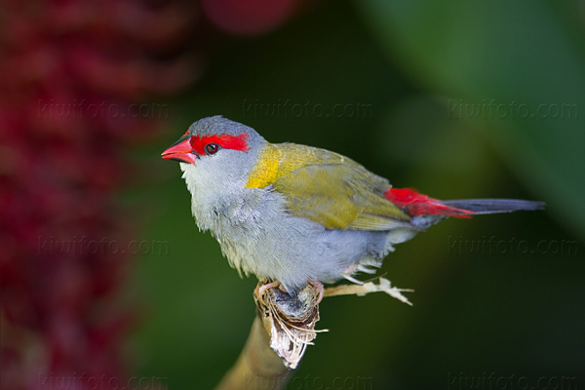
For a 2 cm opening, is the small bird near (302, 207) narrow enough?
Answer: no
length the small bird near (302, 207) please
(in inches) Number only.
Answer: 4.3
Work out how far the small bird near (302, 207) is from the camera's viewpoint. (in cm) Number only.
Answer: 29.1
